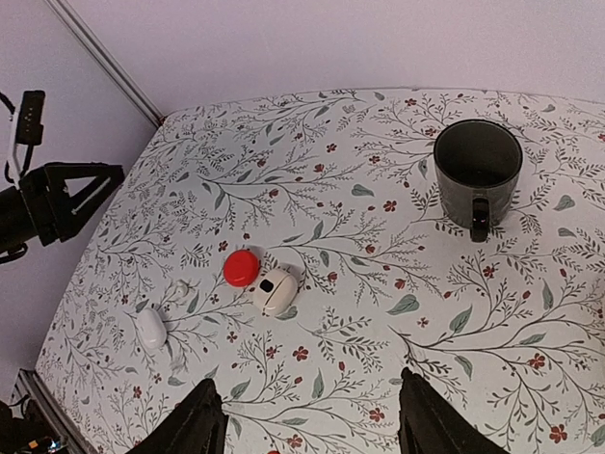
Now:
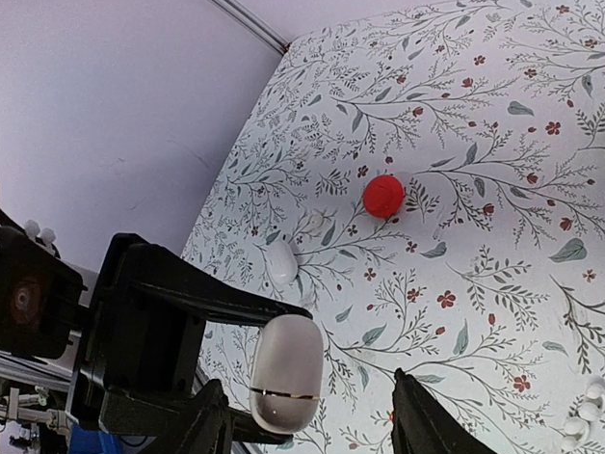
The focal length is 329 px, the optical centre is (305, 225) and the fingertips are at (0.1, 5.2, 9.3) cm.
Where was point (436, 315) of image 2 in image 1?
[293, 367]
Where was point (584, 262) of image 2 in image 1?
[417, 312]
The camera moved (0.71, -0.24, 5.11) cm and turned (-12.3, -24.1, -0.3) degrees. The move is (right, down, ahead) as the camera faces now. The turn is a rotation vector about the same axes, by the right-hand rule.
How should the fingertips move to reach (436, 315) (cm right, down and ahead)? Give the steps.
Match in image 1: (293, 367)
Lens distortion: too large to triangulate
Estimated depth ≈ 28.0 cm
Right of the camera ≈ 12.1 cm
Down from the camera ≈ 8.3 cm
Offset = (right, down, depth) - fingertips = (12.1, 8.3, 28.0) - (0.1, 5.2, 9.3) = (12.0, 3.1, 18.7) cm
Would closing now pinch that exact spot? no
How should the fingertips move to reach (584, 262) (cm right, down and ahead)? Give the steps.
Match in image 1: (417, 312)
Lens distortion: too large to triangulate
Estimated depth ≈ 19.9 cm
Right of the camera ≈ 22.6 cm
Down from the camera ≈ 3.0 cm
Offset = (right, down, depth) - fingertips = (22.6, 3.0, 19.9) - (0.1, 5.2, 9.3) = (22.5, -2.2, 10.6) cm
Would closing now pinch that exact spot? no
